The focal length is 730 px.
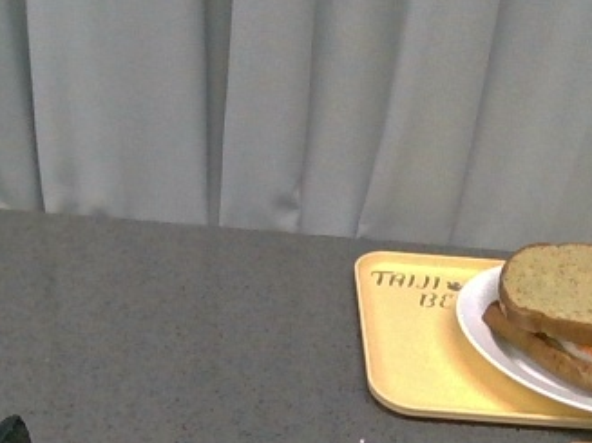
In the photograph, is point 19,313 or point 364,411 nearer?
point 364,411

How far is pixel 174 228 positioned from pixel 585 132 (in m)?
0.409

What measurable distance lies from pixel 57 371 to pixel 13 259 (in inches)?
7.18

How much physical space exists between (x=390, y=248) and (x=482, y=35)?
217 mm

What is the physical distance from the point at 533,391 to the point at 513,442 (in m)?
0.063

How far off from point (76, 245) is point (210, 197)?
146 mm

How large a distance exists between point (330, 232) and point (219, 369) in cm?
25.7

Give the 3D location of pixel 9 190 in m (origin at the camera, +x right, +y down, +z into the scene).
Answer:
(-0.303, -0.033, 0.759)

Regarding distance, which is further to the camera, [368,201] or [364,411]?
[368,201]

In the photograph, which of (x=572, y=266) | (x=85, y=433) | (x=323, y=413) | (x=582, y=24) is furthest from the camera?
(x=582, y=24)

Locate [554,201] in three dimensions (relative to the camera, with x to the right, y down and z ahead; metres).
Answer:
(0.257, -0.018, 0.740)

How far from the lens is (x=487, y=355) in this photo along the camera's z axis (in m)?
0.527

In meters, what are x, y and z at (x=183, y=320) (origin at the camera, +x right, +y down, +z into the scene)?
(-0.095, 0.084, 0.601)

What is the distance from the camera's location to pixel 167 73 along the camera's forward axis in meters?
0.684

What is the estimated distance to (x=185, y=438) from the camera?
0.472 meters

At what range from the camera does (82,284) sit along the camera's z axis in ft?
2.089

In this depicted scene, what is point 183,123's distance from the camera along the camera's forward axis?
708 millimetres

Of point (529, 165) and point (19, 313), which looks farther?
point (529, 165)

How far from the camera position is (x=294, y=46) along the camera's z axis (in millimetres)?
664

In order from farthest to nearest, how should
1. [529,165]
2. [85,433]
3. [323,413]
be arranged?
[529,165] > [323,413] > [85,433]

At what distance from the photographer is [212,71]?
0.703m

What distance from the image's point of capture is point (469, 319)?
58.0 centimetres

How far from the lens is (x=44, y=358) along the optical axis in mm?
536
